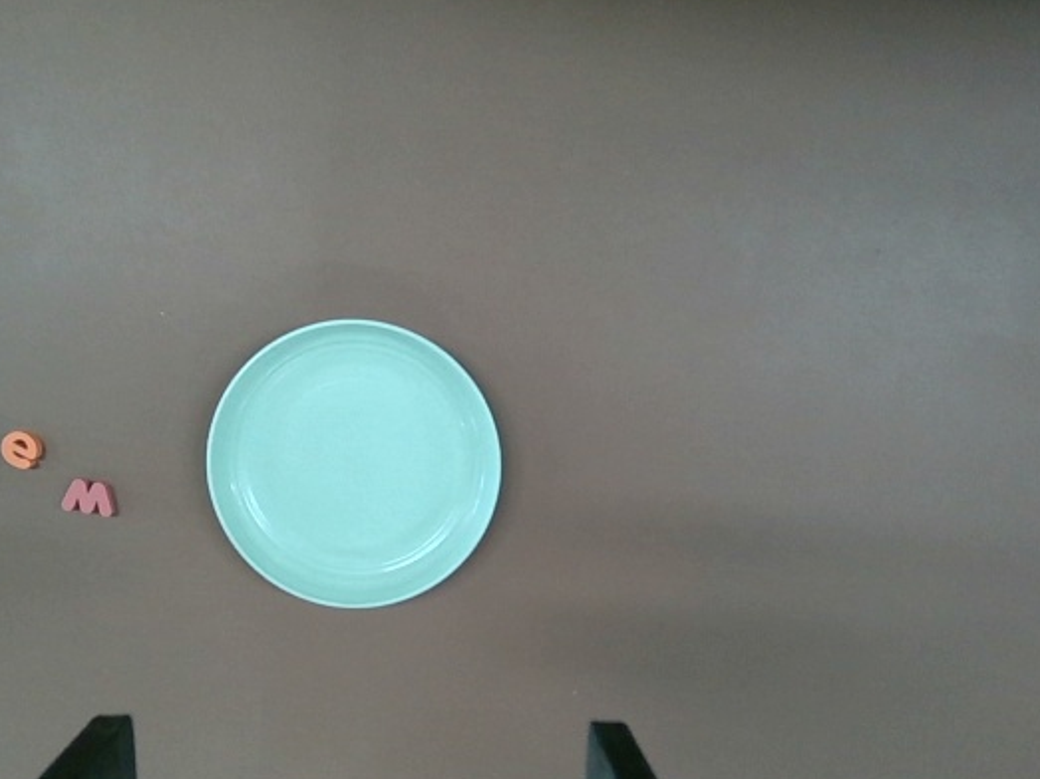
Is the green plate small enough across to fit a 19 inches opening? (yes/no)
yes
